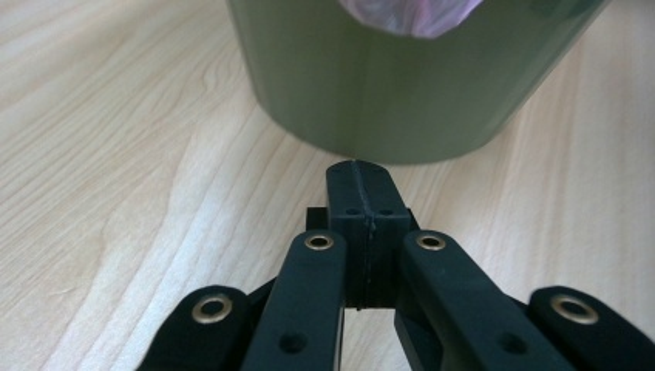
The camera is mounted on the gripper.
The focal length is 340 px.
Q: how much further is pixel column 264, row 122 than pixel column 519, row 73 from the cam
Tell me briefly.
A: About 5.2 centimeters.
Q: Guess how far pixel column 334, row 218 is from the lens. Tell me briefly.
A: Close to 8.4 centimeters.
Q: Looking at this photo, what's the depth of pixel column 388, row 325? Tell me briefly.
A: Estimated at 12.2 centimeters.
